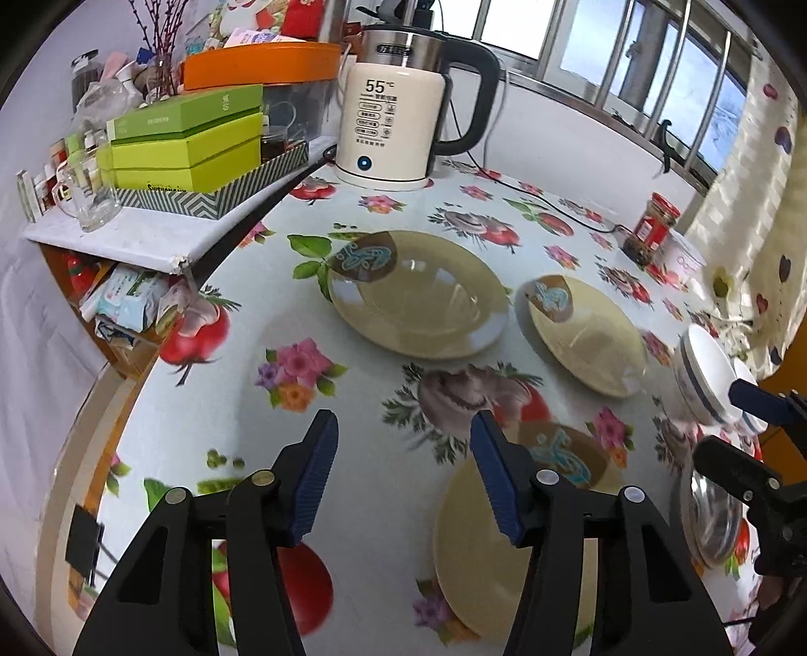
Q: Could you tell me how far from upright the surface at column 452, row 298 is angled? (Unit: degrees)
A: Around 81°
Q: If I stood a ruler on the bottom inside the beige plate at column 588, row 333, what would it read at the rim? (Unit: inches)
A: Around 0.5 inches
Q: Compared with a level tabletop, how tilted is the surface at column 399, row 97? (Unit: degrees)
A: Around 85°
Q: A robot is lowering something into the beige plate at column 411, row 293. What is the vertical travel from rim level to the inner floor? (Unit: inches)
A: Around 0.5 inches
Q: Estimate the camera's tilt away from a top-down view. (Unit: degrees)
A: Around 42°
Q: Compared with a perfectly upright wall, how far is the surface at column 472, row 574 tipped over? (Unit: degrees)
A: Around 72°
